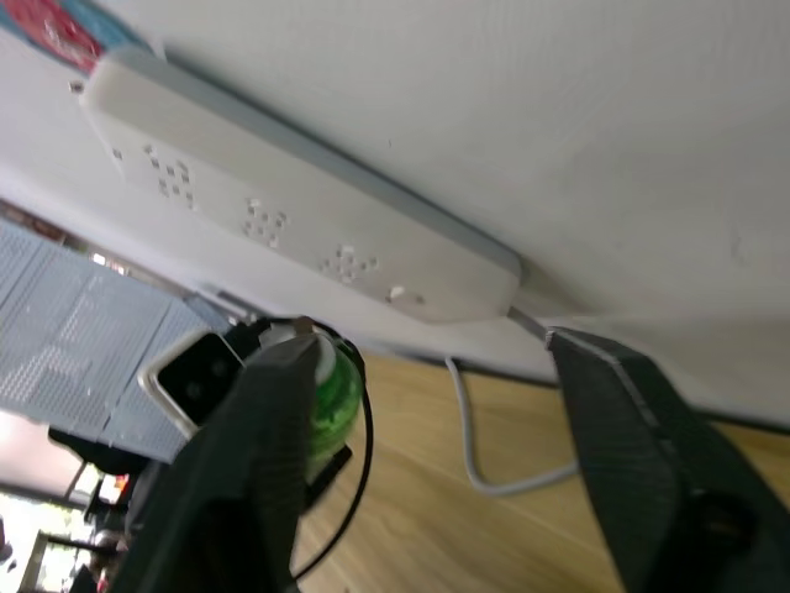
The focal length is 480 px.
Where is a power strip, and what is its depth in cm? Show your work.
Position in the image: (309, 210)
Edges: (84, 89), (507, 311)
Size in the image = √((507 - 84)² + (311 - 89)²) = 478 px
True size ≈ 17.2 cm
Distance = focal length × true size / size in the image = 480 × 17.2 / 478 = 17.3 cm
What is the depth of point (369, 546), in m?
0.514
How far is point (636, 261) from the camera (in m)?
0.168
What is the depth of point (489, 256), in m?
0.192
